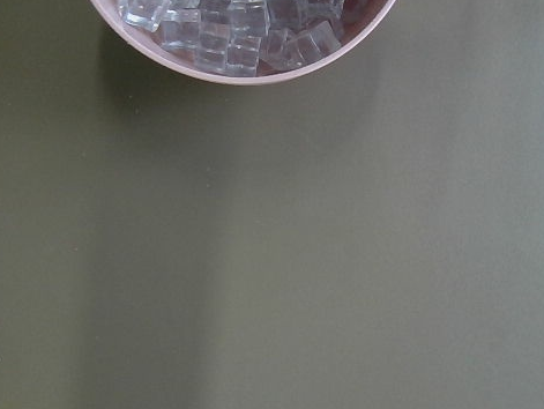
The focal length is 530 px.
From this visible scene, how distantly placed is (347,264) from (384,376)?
85 mm

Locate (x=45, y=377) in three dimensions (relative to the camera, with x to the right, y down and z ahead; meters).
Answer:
(-0.160, 0.122, 0.392)

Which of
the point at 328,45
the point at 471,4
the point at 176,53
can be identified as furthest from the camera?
the point at 471,4

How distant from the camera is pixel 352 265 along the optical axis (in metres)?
0.386

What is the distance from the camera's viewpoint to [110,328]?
1.283ft

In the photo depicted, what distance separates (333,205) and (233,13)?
14.8 cm

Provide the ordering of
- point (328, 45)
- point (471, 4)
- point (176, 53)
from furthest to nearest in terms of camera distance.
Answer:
point (471, 4), point (176, 53), point (328, 45)

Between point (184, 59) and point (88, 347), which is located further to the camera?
point (88, 347)

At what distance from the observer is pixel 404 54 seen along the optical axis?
0.384 meters

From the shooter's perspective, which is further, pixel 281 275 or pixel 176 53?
pixel 281 275

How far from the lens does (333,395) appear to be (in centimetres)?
38.7

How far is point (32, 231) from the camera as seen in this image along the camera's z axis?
0.392 metres

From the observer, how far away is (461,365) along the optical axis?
38.4cm

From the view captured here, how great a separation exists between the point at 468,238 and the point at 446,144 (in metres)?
0.070

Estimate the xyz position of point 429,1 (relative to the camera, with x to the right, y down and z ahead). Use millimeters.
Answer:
(116, -149, 383)

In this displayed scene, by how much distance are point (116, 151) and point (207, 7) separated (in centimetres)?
12.5

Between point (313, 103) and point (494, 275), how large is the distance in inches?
7.18

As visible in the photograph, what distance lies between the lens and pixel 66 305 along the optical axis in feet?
1.285

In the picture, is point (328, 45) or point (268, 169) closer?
point (328, 45)

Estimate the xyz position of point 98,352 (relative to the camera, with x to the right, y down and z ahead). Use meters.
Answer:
(-0.123, 0.106, 0.391)

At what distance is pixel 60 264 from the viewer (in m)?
0.392

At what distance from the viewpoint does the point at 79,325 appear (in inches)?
15.41

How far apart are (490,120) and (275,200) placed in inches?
6.62
